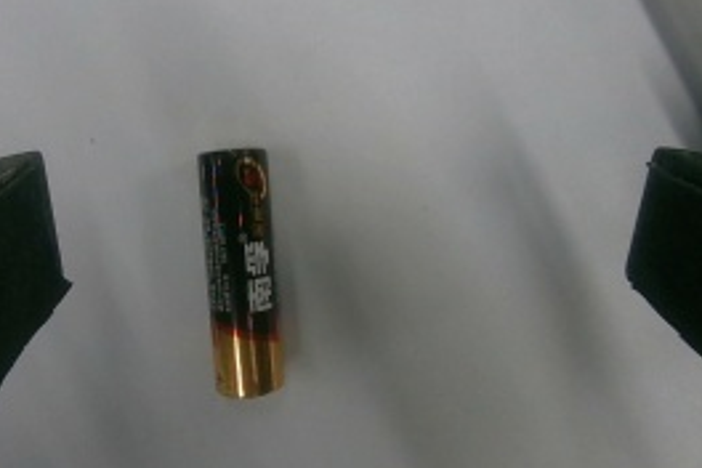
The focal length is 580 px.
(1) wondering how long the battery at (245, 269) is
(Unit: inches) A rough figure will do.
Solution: 2 in.
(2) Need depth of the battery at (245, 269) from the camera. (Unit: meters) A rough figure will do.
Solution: 0.11 m.
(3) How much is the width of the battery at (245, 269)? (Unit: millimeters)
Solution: 13 mm.
